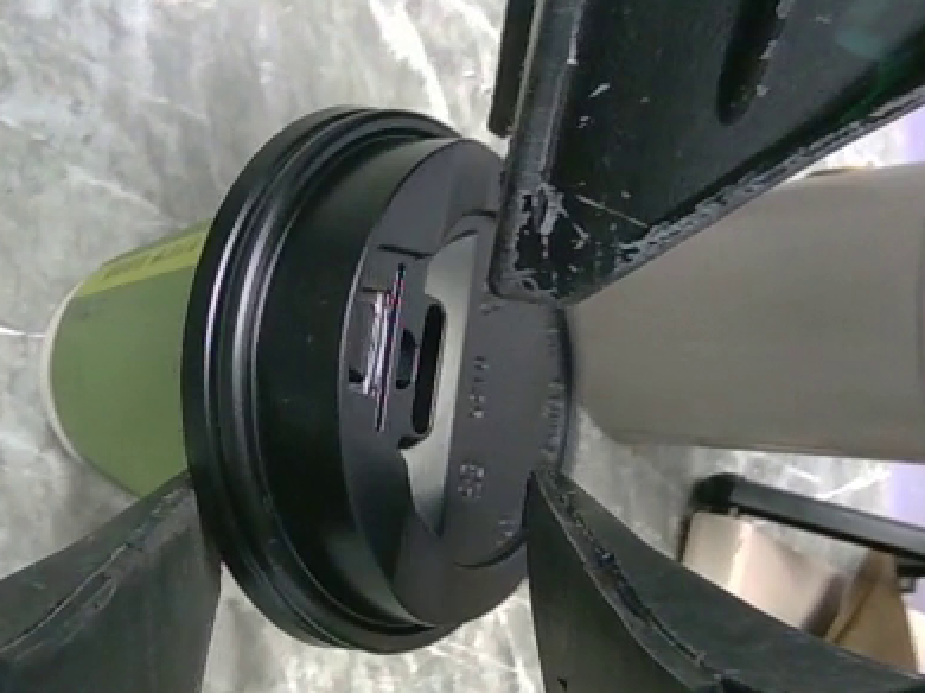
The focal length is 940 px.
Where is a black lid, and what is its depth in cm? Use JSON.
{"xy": [373, 402], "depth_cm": 13.9}
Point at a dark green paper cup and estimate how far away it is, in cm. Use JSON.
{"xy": [115, 333], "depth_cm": 19.6}
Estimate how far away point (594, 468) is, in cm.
39.3
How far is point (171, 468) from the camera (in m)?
0.181
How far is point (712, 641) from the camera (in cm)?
8.1
